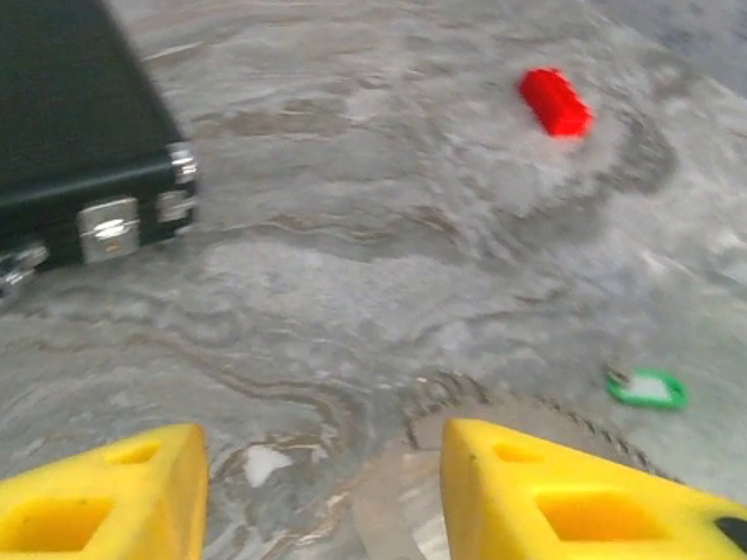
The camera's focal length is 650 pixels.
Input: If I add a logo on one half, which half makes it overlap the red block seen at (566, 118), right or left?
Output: right
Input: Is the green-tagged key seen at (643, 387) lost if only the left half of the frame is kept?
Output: yes
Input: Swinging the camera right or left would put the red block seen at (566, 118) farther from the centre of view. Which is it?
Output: left
